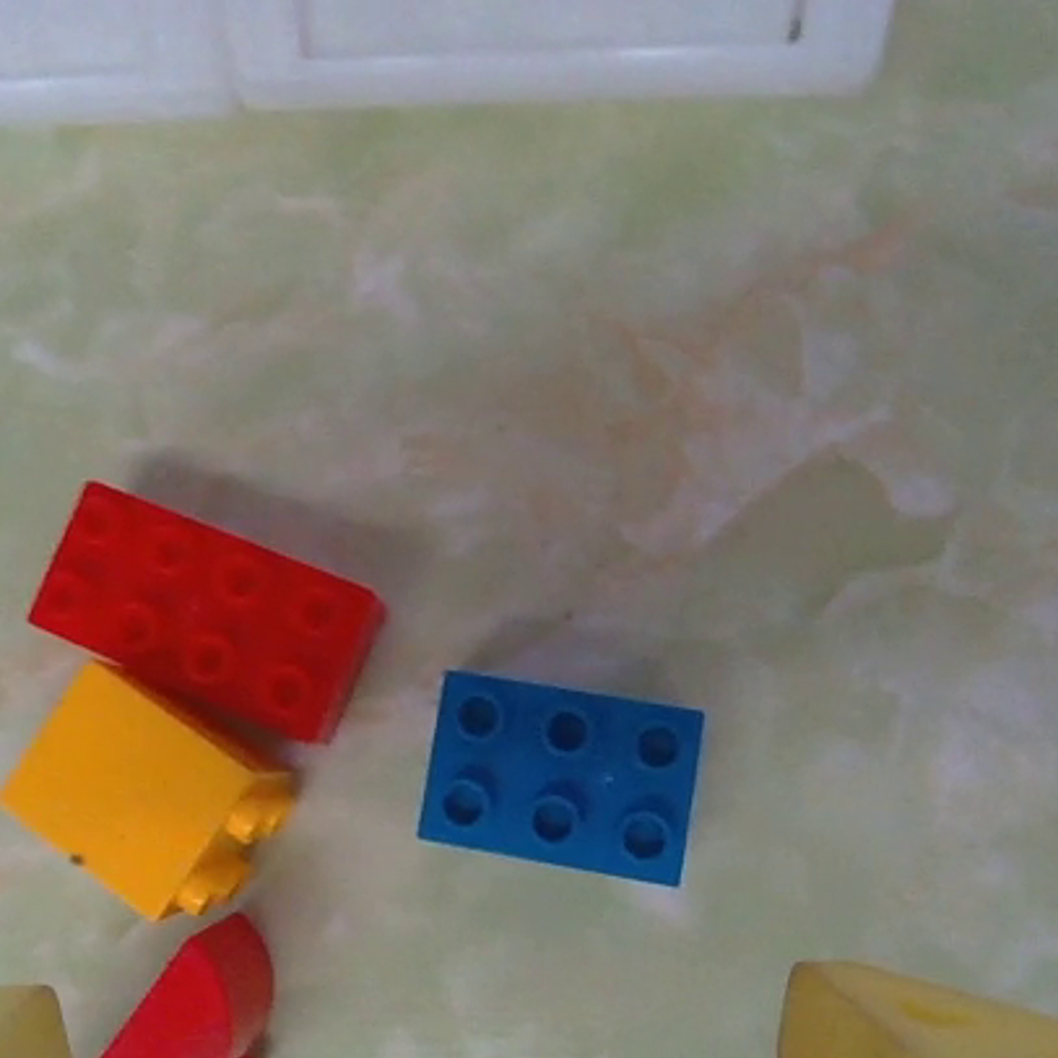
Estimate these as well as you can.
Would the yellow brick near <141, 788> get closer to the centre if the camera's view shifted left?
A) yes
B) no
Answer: A
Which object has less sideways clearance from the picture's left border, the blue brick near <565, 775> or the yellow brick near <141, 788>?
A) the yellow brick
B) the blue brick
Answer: A
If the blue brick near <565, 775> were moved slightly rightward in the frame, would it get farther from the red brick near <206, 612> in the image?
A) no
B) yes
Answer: B
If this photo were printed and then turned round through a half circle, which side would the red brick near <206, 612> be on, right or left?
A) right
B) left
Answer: A
